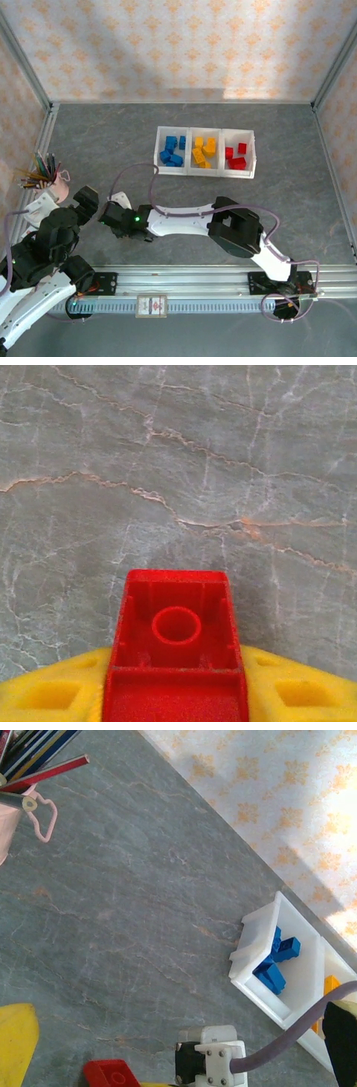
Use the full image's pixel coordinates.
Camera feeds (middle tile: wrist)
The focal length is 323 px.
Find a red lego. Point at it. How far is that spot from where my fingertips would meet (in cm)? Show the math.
Where the fingertips would meet: pixel (177, 661), depth ≈ 9.3 cm
Red lego: pixel (174, 634), depth ≈ 9.5 cm
Ahead = object depth - fingertip depth = 9.5 - 9.3 = 0.2 cm
Right of the fingertips ≈ -0.1 cm
Down from the fingertips ≈ -0.7 cm
Distance = √(ahead² + right² + down²) = √(0.2² + (-0.1)² + (-0.7)²) = 0.7 cm
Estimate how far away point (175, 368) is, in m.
0.138
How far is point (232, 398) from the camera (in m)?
0.132
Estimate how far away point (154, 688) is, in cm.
7.5
